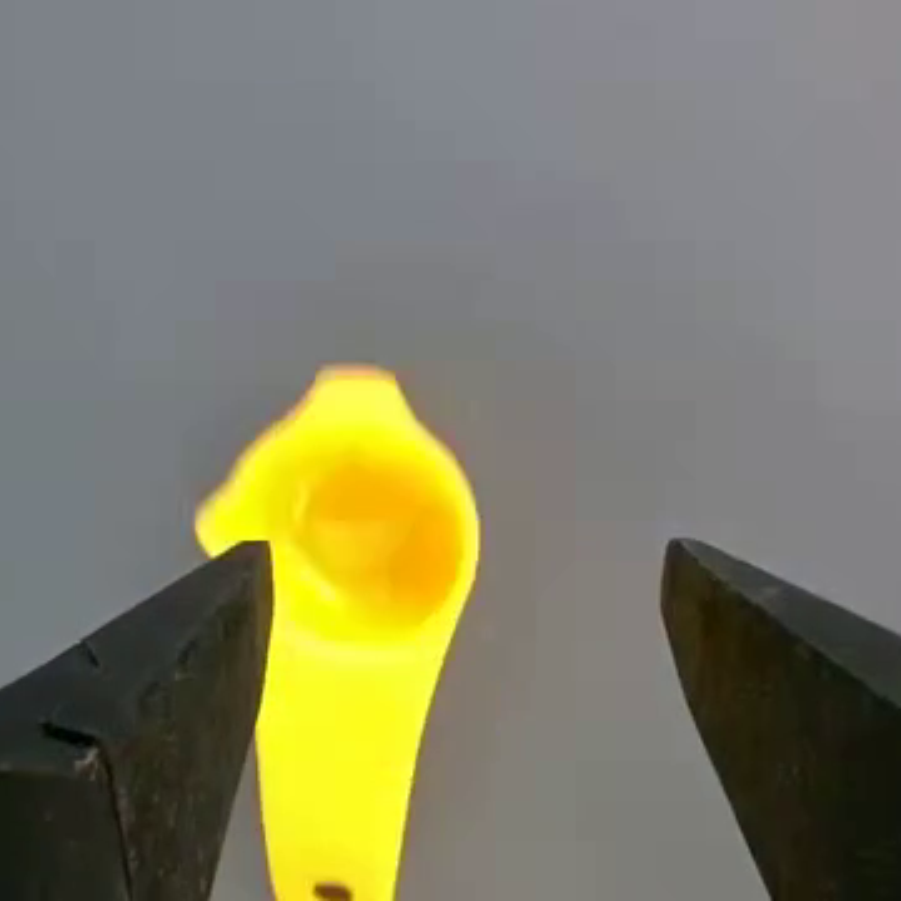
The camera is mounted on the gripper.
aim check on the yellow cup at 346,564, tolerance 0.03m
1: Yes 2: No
2
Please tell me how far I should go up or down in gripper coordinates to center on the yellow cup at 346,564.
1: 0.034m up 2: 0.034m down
2
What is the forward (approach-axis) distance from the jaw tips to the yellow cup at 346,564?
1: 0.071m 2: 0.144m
1
